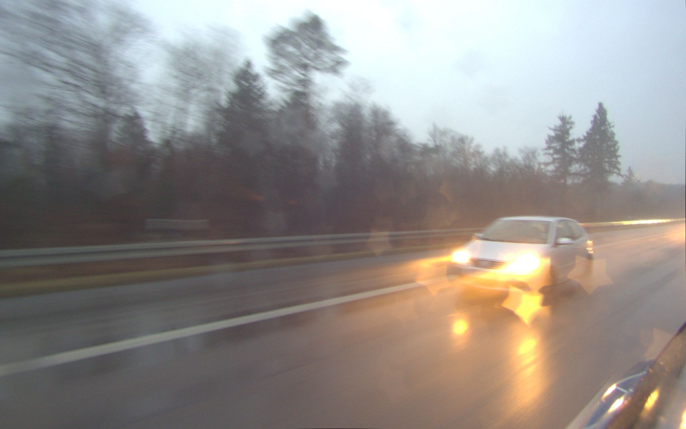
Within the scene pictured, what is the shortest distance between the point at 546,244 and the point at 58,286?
30.9 ft

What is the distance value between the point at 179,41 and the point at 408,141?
146ft

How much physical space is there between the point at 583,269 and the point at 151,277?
9355mm

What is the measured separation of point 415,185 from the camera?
55.1 metres

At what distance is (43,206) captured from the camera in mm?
16243

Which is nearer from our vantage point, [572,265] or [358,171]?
[572,265]

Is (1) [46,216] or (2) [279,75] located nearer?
(2) [279,75]

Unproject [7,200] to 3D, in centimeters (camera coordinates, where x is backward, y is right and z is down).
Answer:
(-1910, -1783, -51)

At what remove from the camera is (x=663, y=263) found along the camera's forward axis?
1038cm

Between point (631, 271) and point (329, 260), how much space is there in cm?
787

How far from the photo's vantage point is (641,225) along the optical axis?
4156 cm

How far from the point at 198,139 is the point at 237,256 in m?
21.9

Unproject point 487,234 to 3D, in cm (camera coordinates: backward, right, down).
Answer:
(-775, 326, 50)

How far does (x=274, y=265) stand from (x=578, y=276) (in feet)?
23.3

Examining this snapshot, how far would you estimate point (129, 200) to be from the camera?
90.2 ft

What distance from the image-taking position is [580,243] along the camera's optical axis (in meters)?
7.12

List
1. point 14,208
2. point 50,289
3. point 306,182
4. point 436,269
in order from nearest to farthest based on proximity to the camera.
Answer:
point 50,289
point 436,269
point 14,208
point 306,182

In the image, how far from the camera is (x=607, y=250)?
953 cm

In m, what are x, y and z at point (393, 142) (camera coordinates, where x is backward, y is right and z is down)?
(-43.57, 6.80, -7.99)

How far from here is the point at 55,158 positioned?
3644cm

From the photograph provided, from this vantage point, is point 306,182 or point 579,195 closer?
point 306,182

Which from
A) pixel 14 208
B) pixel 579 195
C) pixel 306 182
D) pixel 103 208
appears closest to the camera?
pixel 14 208

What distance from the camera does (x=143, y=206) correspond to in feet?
92.6
